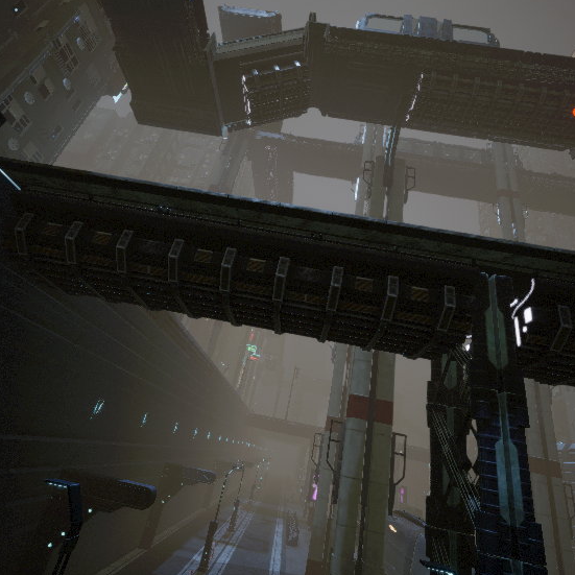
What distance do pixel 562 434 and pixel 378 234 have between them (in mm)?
72441

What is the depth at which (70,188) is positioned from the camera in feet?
29.6

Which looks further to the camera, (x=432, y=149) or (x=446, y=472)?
(x=432, y=149)

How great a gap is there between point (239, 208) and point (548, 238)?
81.1 metres

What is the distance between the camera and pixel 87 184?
866 cm

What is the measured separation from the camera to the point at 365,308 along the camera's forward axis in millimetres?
8015

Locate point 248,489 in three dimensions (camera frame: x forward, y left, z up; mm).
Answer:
(61921, 7008, -37243)

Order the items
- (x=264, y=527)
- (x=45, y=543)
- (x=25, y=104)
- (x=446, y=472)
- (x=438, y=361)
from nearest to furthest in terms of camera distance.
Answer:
(x=446, y=472)
(x=438, y=361)
(x=45, y=543)
(x=25, y=104)
(x=264, y=527)

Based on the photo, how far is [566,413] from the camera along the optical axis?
58.0 m

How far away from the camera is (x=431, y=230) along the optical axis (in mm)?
7509

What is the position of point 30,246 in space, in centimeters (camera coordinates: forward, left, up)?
(875, 657, 105)

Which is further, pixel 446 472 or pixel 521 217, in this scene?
pixel 521 217

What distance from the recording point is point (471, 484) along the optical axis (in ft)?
23.6

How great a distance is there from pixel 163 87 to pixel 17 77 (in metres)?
7.50

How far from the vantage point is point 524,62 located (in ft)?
63.4

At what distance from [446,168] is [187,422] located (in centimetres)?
3979

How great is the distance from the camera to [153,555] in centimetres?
2095

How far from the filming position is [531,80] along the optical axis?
19.5 m

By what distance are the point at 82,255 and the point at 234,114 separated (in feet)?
59.9

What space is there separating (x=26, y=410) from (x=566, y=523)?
107 ft

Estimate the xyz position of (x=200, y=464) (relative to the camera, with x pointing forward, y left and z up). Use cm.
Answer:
(3388, 864, -1779)

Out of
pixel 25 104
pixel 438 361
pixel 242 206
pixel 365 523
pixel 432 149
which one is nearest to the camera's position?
pixel 242 206
